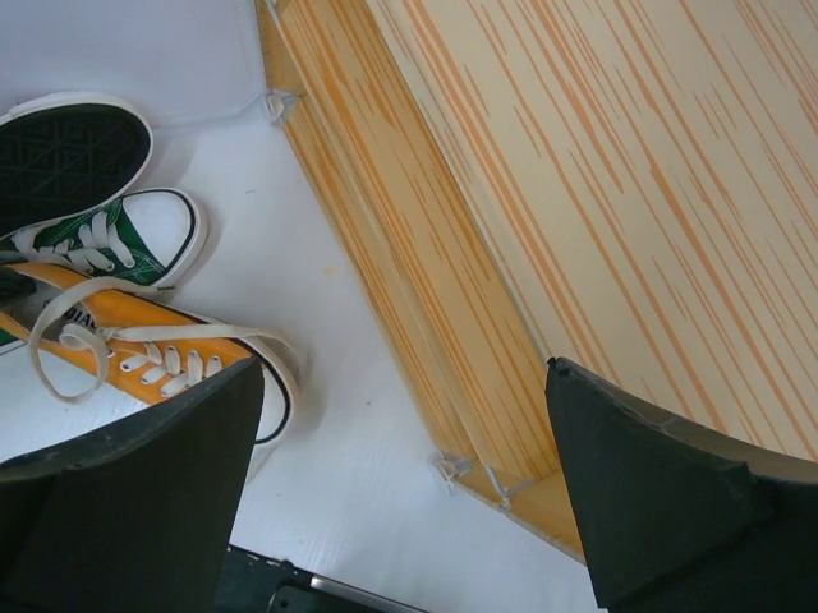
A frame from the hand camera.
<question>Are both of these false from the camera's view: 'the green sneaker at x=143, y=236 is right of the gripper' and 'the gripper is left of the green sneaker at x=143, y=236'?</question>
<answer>yes</answer>
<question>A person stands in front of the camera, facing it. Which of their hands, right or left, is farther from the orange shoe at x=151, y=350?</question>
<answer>left</answer>
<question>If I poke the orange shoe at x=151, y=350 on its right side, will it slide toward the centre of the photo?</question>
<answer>no</answer>
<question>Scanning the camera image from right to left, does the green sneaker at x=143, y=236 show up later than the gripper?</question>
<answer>yes</answer>
